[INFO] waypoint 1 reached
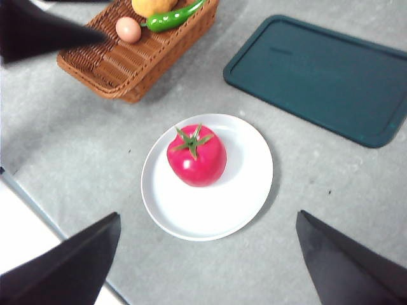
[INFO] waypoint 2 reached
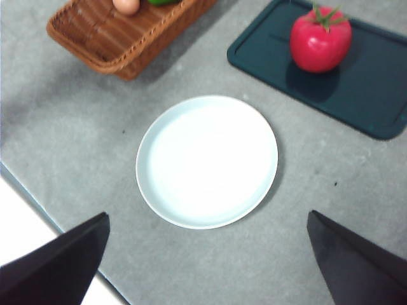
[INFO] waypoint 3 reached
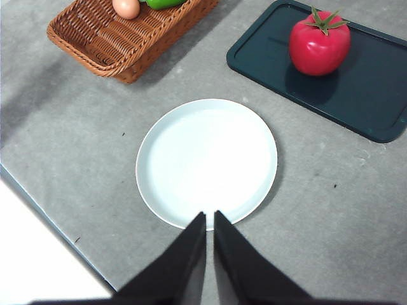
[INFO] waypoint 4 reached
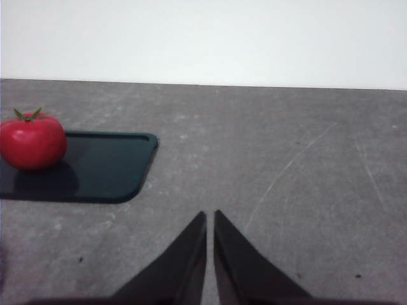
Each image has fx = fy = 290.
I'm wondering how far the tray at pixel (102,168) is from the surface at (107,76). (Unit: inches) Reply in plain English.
Straight-line distance, the surface at (107,76) to the tray at pixel (102,168): 15.3 in.
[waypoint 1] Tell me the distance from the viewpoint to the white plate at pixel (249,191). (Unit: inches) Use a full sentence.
Relative to the camera, the white plate at pixel (249,191) sits at a depth of 15.0 in.
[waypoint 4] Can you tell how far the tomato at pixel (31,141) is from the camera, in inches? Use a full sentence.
The tomato at pixel (31,141) appears at a camera distance of 13.4 in.
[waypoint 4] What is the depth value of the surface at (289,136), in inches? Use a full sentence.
The camera is separated from the surface at (289,136) by 19.2 in.
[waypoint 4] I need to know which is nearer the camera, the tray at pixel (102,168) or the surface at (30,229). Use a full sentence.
Comparing the tray at pixel (102,168) and the surface at (30,229), the smaller distance from the camera belongs to the surface at (30,229).
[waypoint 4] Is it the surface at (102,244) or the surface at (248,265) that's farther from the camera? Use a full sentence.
Between the surface at (248,265) and the surface at (102,244), the one that lies farther from the camera is the surface at (102,244).
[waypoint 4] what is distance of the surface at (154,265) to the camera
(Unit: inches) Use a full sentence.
From the lens, the surface at (154,265) is about 3.2 in away.
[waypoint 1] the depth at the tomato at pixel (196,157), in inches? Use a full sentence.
The scene depth at the tomato at pixel (196,157) is 14.0 in.
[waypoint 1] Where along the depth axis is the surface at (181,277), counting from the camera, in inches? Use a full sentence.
The distance between the lens and the surface at (181,277) is 14.0 in.
